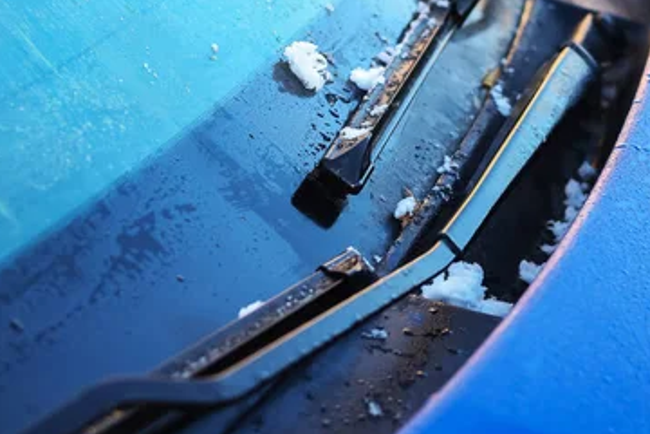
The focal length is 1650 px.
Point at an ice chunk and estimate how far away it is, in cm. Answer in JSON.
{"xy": [464, 290], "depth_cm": 118.4}
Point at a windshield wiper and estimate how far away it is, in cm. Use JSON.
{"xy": [414, 60], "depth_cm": 131.2}
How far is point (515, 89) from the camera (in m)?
1.363
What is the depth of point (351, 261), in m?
1.171
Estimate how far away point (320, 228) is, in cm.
119.8
